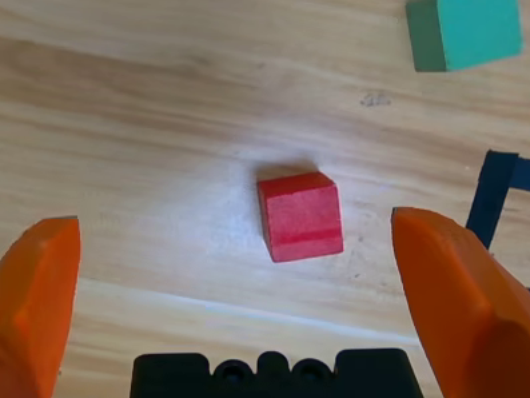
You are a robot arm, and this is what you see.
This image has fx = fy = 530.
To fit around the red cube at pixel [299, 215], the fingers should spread 4 cm.
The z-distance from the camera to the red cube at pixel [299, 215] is 29 cm.
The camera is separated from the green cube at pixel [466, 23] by 27 cm.
